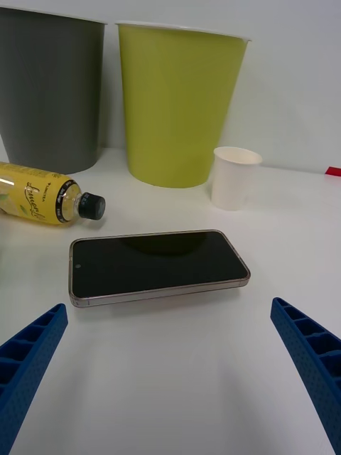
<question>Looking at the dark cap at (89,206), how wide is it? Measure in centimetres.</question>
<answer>Approximately 3.3 cm.</answer>
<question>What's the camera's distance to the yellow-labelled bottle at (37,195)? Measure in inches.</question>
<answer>Approximately 12.6 in.</answer>
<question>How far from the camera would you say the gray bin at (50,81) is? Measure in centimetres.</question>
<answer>Approximately 39.3 cm.</answer>
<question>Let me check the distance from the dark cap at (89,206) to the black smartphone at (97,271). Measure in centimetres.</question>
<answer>Approximately 11.4 cm.</answer>
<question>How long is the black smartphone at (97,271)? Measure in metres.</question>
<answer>Approximately 0.162 m.</answer>
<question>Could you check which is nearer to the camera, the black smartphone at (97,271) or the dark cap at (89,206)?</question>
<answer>The black smartphone.</answer>
